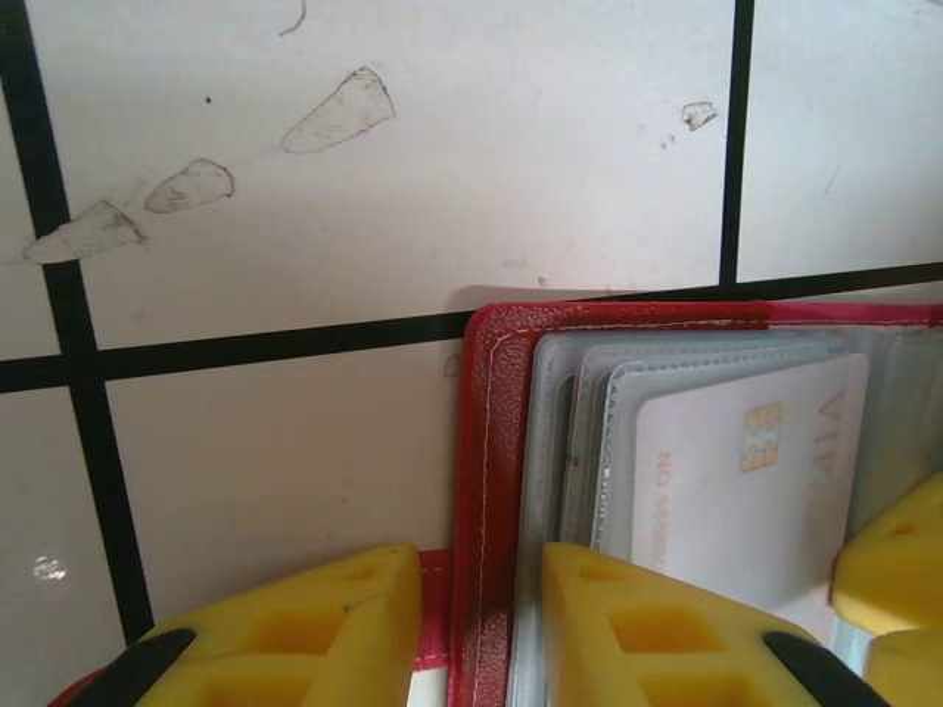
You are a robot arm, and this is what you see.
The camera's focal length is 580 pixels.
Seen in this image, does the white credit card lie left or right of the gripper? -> right
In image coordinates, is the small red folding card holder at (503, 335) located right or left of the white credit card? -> left
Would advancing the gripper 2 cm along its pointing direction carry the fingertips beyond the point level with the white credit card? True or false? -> true
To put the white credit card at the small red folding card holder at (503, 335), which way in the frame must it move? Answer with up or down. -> up
